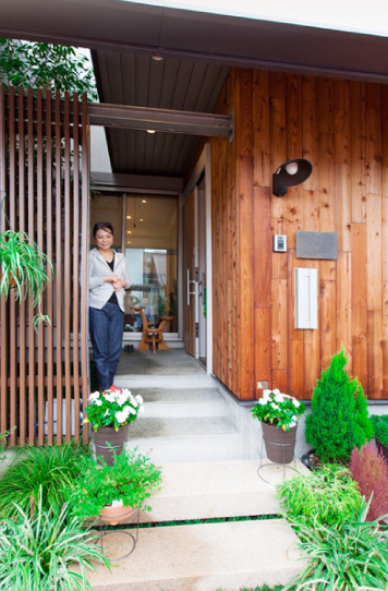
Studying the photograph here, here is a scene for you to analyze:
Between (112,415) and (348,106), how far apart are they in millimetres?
3170

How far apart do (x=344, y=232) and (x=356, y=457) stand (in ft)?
5.91

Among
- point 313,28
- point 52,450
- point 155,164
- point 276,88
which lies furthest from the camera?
point 155,164

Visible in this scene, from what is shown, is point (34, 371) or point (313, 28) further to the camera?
point (34, 371)

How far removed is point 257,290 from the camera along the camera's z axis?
2.95m

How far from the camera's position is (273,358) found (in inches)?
116

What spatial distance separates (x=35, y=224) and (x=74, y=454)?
181 centimetres

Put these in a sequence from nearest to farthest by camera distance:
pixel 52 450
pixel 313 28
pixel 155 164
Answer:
pixel 313 28
pixel 52 450
pixel 155 164

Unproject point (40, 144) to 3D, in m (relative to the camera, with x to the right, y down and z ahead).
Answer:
(-1.20, -1.18, 2.77)

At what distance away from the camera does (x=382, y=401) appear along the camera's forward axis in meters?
3.09

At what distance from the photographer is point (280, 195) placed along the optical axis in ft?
9.65

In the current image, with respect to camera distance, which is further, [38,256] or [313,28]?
[38,256]

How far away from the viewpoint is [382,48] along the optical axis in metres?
2.21

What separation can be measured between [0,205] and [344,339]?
2995mm

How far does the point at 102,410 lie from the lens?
2181 millimetres

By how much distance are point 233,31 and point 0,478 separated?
325 centimetres

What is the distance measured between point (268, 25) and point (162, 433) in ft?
9.43

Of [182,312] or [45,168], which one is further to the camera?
[182,312]

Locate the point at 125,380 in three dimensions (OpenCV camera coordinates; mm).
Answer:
(-683, 848, 3575)

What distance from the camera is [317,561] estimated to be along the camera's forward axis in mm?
1814

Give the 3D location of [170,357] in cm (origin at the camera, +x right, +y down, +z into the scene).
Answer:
(-32, 84, 485)

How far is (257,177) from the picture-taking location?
2948 mm

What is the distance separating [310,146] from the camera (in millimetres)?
3045
